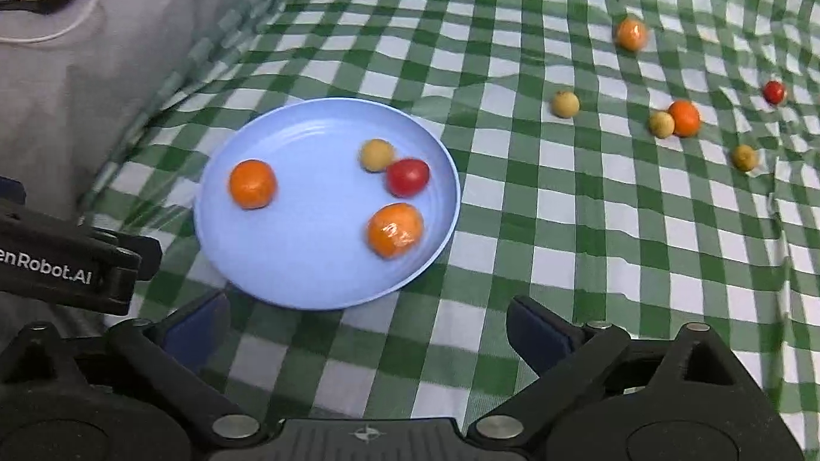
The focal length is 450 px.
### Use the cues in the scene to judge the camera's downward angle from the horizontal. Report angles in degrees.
58

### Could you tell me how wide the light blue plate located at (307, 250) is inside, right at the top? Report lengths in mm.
189

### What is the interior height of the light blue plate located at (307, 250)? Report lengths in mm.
20

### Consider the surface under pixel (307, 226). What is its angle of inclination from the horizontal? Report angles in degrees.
1

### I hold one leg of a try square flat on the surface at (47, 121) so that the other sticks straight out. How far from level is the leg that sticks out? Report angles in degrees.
17

